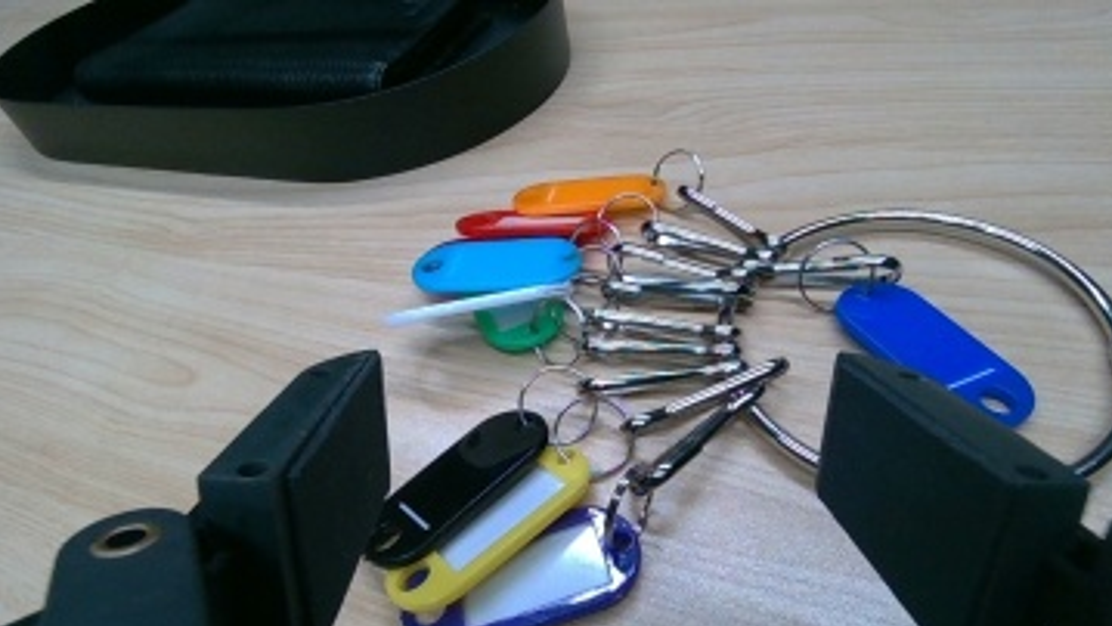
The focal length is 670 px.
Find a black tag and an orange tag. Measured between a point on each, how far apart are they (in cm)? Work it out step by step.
Black tag: at (456, 481), depth ≈ 14.3 cm
Orange tag: at (586, 193), depth ≈ 20.5 cm
Difference in the image plane ≈ 8.4 cm
Depth difference = 20.5 − 14.3 = 6.2 cm
Total distance = √(difference in the image plane² + depth difference²) = √(8.4² + 6.2²) = 10.4 cm
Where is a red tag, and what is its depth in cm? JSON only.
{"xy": [525, 224], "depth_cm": 19.8}
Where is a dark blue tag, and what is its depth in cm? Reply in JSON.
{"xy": [540, 587], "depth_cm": 12.8}
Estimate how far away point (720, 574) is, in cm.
12.6
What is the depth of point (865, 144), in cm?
20.7
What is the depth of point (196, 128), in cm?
25.2
